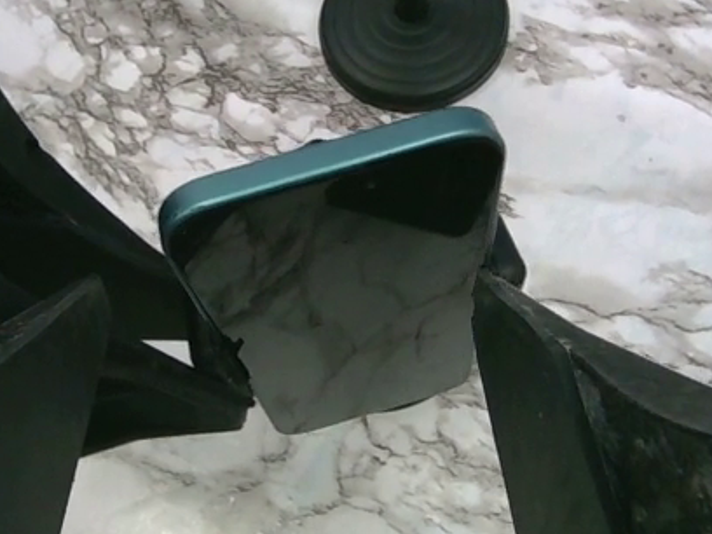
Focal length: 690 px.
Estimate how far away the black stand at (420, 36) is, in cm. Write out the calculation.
Physical size ≈ 10.8 cm
Edge pixels: (325, 56), (508, 18)
Apparent size = √((508 − 325)² + (56 − 18)²) = 187 px
Depth = focal length × physical size ÷ apparent size = 690 × 10.8 ÷ 187 = 39.9 cm
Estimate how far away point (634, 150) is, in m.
0.37
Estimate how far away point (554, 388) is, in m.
0.10
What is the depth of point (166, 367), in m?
0.17
